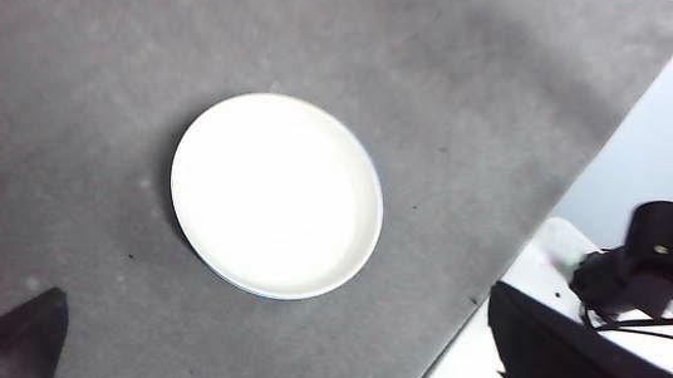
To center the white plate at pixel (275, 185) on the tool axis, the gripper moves 0.6 cm left and 14.1 cm down.
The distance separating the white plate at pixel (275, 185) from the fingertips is 42.8 cm.
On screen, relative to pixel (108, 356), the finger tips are higher.
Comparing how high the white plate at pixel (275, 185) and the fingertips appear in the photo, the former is higher.
